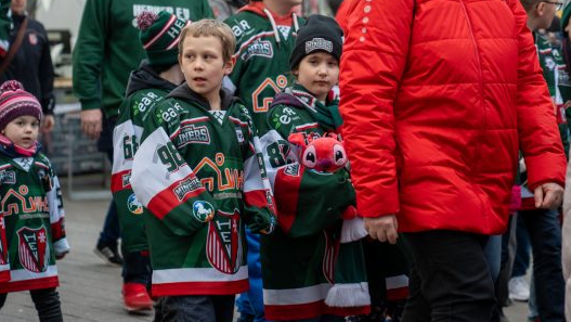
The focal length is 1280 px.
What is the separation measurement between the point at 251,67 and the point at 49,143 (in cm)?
904

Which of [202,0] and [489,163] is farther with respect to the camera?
[202,0]

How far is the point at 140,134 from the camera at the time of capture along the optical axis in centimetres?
570

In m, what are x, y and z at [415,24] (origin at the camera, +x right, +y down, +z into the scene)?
(0.43, -0.45, 4.19)

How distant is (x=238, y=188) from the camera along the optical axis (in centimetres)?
494

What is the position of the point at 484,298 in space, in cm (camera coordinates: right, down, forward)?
(64, 44, 414)

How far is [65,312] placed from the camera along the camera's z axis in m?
7.68

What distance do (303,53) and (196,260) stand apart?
110cm

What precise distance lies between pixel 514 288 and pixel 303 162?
3702mm

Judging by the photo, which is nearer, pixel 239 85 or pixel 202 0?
pixel 239 85

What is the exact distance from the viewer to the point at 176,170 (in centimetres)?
478

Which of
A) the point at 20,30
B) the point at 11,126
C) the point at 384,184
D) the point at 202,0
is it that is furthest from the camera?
the point at 20,30

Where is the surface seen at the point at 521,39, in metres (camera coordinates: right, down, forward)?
(0.83, -0.43, 4.52)

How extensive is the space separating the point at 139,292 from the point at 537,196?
364cm

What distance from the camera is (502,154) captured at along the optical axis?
14.0 feet

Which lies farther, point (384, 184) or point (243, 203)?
point (243, 203)

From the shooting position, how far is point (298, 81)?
17.8ft

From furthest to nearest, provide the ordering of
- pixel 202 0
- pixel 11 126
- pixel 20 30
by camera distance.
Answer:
pixel 20 30 → pixel 202 0 → pixel 11 126

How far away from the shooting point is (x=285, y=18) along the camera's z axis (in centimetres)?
639

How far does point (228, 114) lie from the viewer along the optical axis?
196 inches

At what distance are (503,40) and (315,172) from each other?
108 centimetres

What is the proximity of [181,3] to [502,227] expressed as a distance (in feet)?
11.8

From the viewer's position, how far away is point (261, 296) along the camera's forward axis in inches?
245
